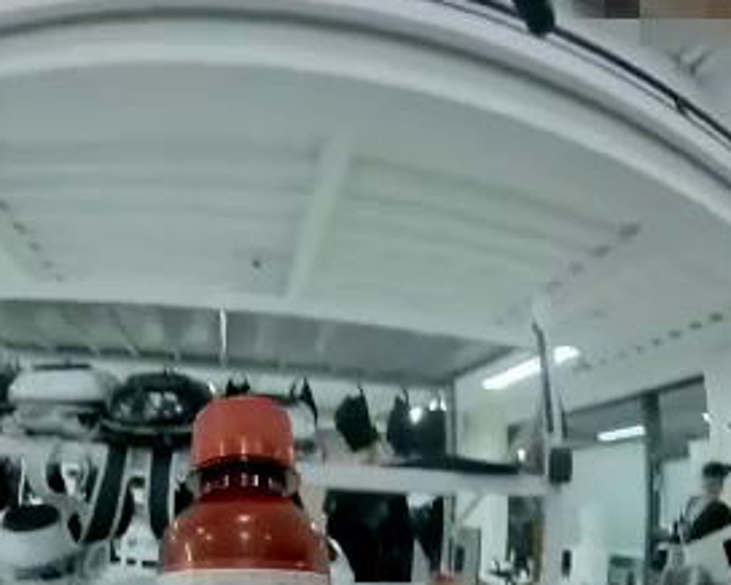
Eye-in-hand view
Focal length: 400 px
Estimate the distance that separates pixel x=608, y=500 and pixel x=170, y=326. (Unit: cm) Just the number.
475.5
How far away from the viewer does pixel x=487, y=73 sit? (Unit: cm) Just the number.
158.6
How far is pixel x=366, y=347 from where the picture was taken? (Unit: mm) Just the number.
1309
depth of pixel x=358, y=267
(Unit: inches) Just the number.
116.2
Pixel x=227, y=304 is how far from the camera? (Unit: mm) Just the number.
1001
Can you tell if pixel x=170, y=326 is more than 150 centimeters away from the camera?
Nope.
